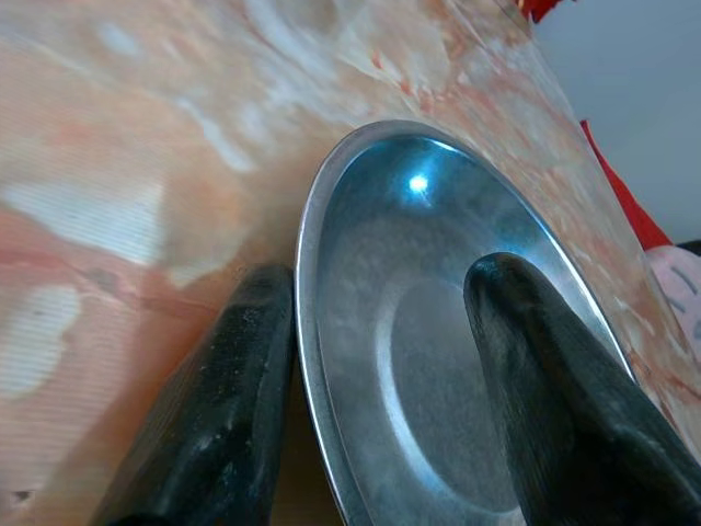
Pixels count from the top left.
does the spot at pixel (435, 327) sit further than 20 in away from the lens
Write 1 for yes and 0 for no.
0
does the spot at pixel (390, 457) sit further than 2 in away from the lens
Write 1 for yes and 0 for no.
1
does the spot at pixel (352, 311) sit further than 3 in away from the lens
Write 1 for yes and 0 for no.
1
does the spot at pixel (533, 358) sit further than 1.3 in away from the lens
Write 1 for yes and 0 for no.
1
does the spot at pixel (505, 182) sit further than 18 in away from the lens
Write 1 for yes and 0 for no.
0
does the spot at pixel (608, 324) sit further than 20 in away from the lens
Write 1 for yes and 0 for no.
0
